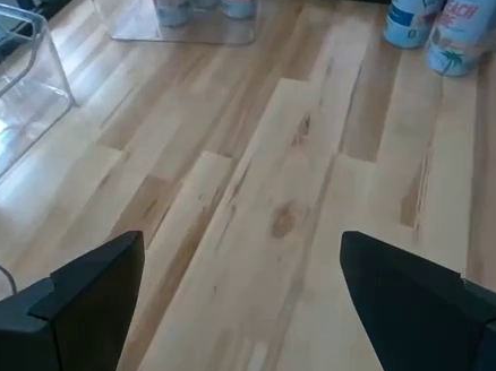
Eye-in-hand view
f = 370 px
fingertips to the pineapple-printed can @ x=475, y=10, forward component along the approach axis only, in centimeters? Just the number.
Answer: 32.0
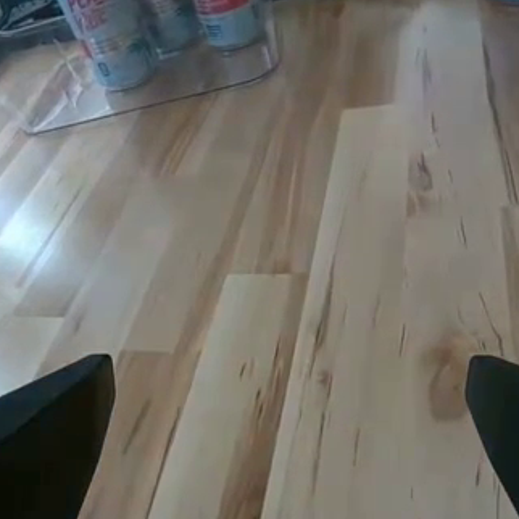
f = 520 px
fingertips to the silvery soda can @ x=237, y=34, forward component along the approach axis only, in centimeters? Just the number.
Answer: 33.6
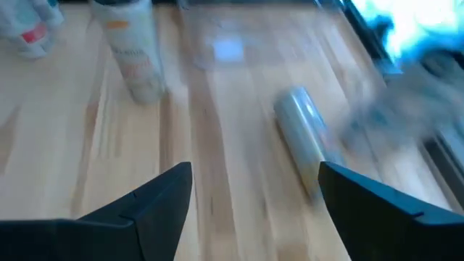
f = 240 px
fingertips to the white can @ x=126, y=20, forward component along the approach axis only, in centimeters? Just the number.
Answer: 16.6
